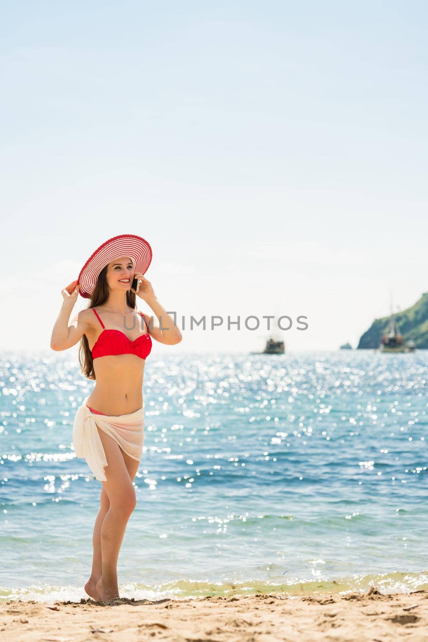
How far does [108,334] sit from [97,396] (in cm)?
48

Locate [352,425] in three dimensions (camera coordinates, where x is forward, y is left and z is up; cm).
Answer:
(2252, -523, -394)

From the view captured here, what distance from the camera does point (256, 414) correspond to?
2748 centimetres

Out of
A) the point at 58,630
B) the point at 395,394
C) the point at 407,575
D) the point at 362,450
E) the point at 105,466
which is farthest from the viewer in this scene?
the point at 395,394

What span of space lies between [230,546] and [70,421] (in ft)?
62.8

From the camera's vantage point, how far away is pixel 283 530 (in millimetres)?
7895

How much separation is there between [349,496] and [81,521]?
441 cm

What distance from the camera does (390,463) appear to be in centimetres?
1354

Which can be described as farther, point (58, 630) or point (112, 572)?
point (112, 572)

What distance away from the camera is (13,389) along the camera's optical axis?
161 ft

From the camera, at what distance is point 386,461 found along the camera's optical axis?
45.2 feet

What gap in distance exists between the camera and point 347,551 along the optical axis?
6.95m

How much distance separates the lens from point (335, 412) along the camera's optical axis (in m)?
28.0

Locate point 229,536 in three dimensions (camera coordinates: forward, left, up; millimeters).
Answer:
(7633, -195, -2756)

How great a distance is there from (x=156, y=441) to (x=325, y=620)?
15.0 meters

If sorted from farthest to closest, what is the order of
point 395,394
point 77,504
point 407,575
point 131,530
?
1. point 395,394
2. point 77,504
3. point 131,530
4. point 407,575

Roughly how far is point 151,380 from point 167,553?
200 ft

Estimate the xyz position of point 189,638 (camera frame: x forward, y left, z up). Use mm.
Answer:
(3246, 131, -1724)

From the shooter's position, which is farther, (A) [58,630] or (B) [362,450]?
(B) [362,450]

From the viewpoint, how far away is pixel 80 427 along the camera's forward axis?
454cm

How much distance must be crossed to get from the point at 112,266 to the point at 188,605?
8.59ft

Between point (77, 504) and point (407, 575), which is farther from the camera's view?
point (77, 504)

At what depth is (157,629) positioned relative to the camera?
3.39m
